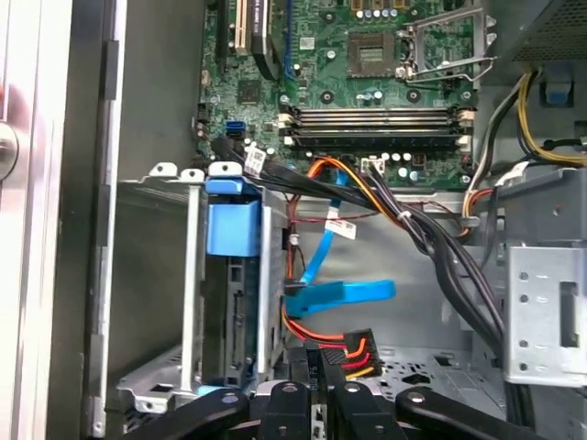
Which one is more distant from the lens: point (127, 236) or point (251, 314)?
Point (127, 236).
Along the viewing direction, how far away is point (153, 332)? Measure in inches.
10.5 inches.
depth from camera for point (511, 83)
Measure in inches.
12.1 inches.
